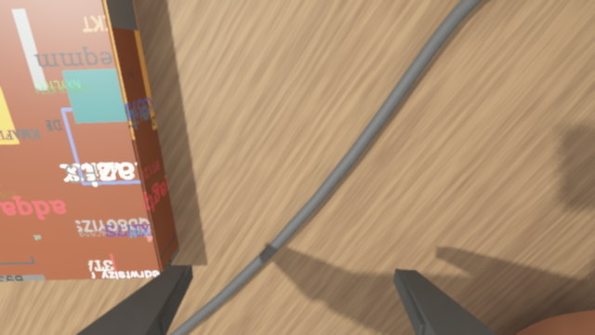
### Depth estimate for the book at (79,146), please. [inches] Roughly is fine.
6

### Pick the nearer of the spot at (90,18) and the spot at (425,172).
spot at (90,18)

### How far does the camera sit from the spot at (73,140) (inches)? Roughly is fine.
6

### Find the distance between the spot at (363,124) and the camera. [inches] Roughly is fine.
7

